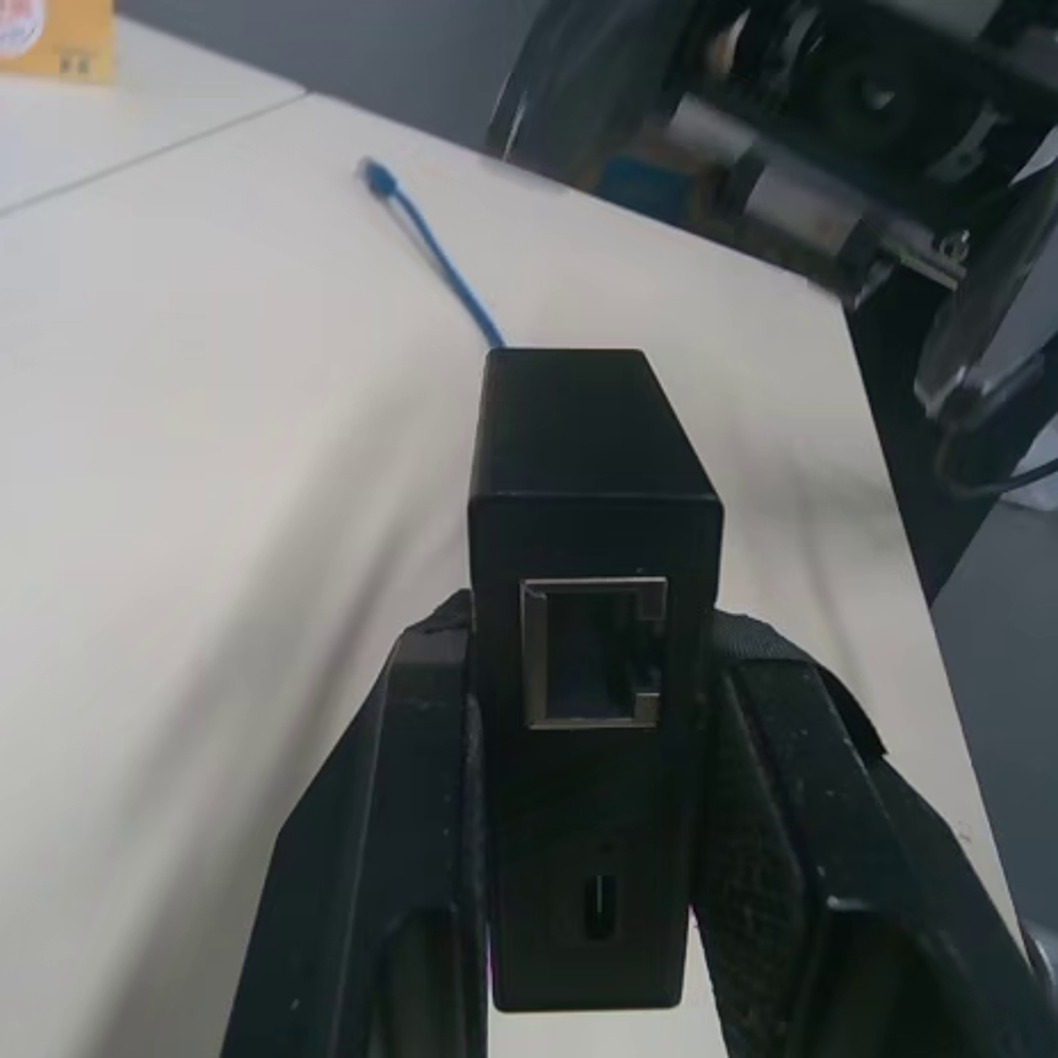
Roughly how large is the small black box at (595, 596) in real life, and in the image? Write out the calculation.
Physical size ≈ 7.2 cm
Endpoints: (595, 352), (595, 1008)
Size in pixels = 1008 - 352 = 656 px
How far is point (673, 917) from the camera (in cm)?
8.1
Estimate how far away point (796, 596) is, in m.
0.301
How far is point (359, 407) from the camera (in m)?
0.310
